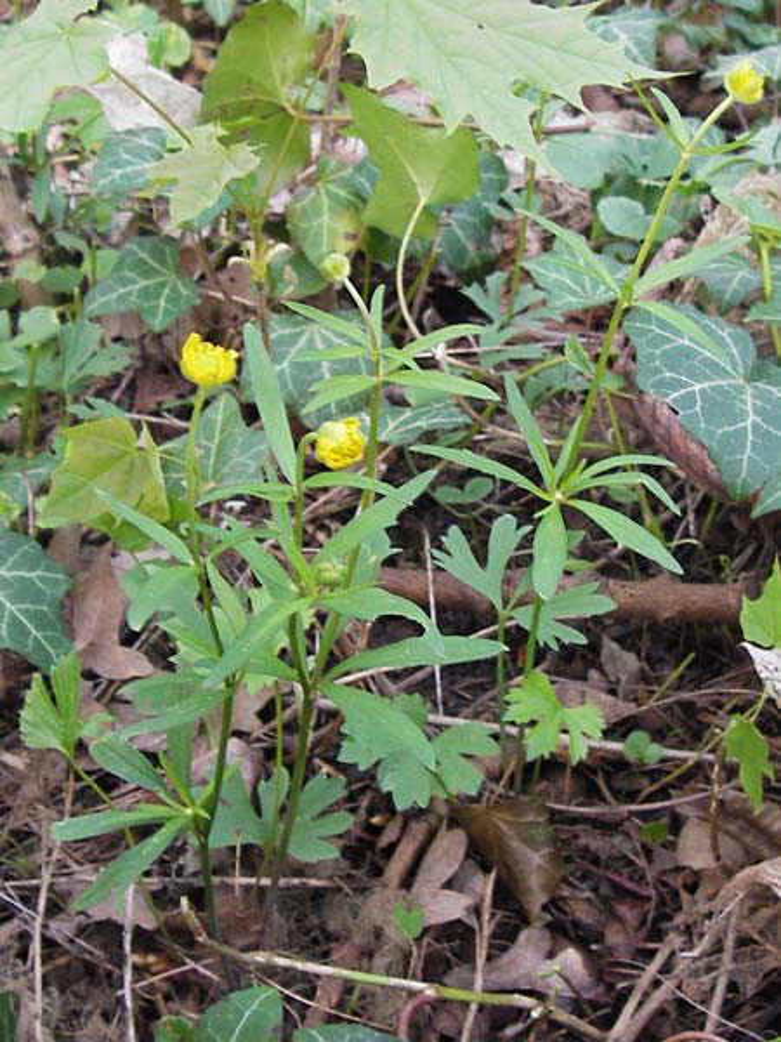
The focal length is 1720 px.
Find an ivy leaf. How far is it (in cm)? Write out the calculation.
Position in the image: (412, 165)
Opposite edges: (346, 85), (438, 226)
Size in pixels = √((438 − 346)² + (226 − 85)²) = 168 px
Real size ≈ 9.4 cm
Distance from the camera = focal length × real size / size in pixels = 1720 × 9.4 / 168 = 96.2 cm
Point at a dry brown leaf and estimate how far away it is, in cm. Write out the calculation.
Position in the image: (103, 622)
Opposite edges: (91, 561), (117, 679)
Size in pixels = √((117 − 91)² + (679 − 561)²) = 121 px
Real size ≈ 6.3 cm
Distance from the camera = focal length × real size / size in pixels = 1720 × 6.3 / 121 = 89.6 cm
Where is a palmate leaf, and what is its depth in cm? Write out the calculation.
Position in the image: (144, 283)
Opposite edges: (85, 301), (188, 276)
Size in pixels = √((188 − 85)² + (301 − 276)²) = 106 px
Real size ≈ 6.1 cm
Distance from the camera = focal length × real size / size in pixels = 1720 × 6.1 / 106 = 99.0 cm
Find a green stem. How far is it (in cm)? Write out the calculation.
Position in the image: (525, 217)
Opposite edges: (509, 320), (544, 94)
Size in pixels = √((544 − 509)² + (320 − 94)²) = 229 px
Real size ≈ 13.4 cm
Distance from the camera = focal length × real size / size in pixels = 1720 × 13.4 / 229 = 100.6 cm
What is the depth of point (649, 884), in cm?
82.8
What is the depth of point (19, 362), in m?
0.940
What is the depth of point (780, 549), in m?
0.931
